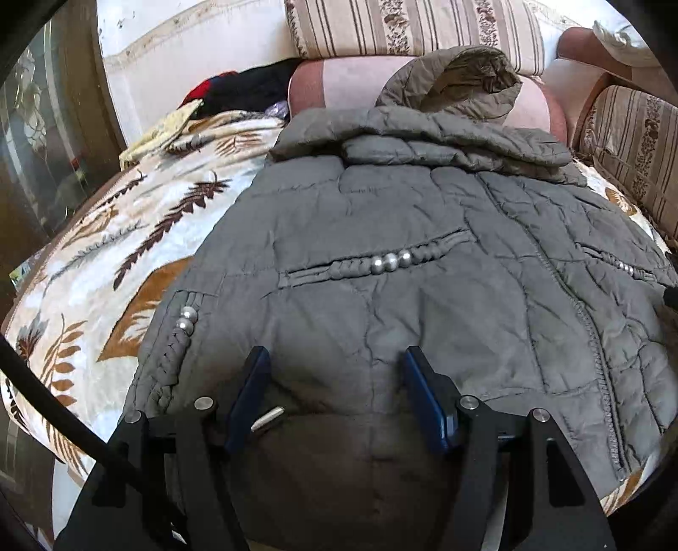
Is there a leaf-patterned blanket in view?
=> Yes.
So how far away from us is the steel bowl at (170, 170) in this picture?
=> This photo doesn't show any steel bowl.
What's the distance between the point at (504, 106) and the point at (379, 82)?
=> Around 0.294 m.
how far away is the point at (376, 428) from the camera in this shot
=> Around 0.095 m.
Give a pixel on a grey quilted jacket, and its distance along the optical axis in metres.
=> (423, 263), 0.160 m
